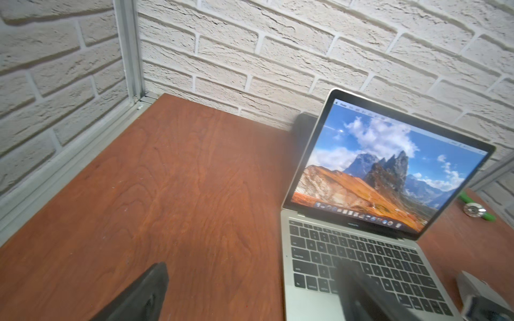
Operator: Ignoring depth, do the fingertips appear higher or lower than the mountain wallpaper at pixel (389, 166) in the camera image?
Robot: lower
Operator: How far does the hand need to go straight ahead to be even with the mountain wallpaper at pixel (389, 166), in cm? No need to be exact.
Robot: 21cm
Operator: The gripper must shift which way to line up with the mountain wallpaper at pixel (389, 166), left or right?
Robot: right
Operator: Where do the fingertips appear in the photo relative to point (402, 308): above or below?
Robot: above
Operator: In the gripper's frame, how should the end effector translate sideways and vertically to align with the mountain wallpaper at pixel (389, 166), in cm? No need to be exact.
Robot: right 23cm, down 5cm
